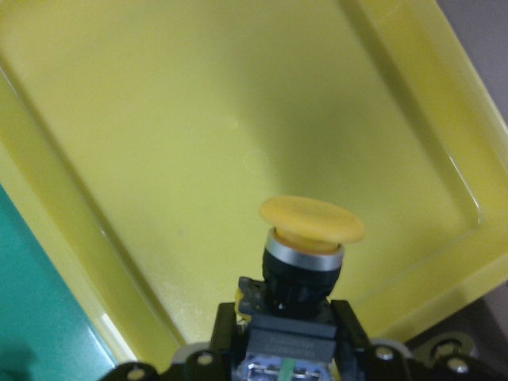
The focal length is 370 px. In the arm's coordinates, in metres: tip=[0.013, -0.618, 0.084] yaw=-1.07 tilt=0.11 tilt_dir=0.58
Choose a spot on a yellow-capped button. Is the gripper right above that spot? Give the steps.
Yellow-capped button: pixel (310, 228)
Where the gripper would land: (282, 323)
Error right in the picture ~ 0.009 m
Error up in the picture ~ 0.044 m
Picture right, in the arm's axes = (cos(yaw), sin(yaw)) = (cos(-1.07), sin(-1.07)) = (0.480, -0.877)
Picture up, in the arm's axes = (-sin(yaw), cos(yaw)) = (0.877, 0.480)
Move = error right * picture right + error up * picture up = 0.009 * (0.480, -0.877) + 0.044 * (0.877, 0.480) = (0.043, 0.013) m
Target = tip + move = (0.013, -0.618) + (0.043, 0.013) = (0.056, -0.605) m
Length of the move = sqrt(0.043**2 + 0.013**2) = 0.045 m
Lined up (within 0.02 m)? 0.045 >= 0.02, so no
